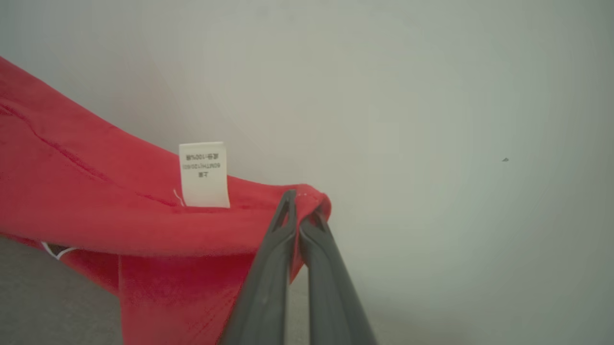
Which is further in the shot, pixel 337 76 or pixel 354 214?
pixel 354 214

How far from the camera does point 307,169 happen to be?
1.037 feet

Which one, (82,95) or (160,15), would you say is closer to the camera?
(160,15)

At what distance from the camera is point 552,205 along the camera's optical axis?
11.65 inches

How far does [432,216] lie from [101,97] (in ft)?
1.58

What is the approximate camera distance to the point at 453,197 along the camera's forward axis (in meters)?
0.31

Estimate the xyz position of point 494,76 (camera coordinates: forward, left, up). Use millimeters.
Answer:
(249, -205, 125)

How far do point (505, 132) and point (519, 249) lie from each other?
17.8 cm

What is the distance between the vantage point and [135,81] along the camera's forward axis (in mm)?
295

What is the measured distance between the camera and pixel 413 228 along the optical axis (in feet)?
1.09

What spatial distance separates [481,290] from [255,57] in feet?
1.53

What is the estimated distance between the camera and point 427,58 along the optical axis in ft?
0.82

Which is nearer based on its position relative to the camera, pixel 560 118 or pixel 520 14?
pixel 520 14

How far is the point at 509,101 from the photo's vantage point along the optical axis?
25.6 cm

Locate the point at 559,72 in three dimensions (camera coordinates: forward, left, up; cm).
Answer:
(23.8, -27.3, 12.9)

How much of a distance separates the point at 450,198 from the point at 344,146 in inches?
6.22

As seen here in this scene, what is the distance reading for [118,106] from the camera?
31.0cm
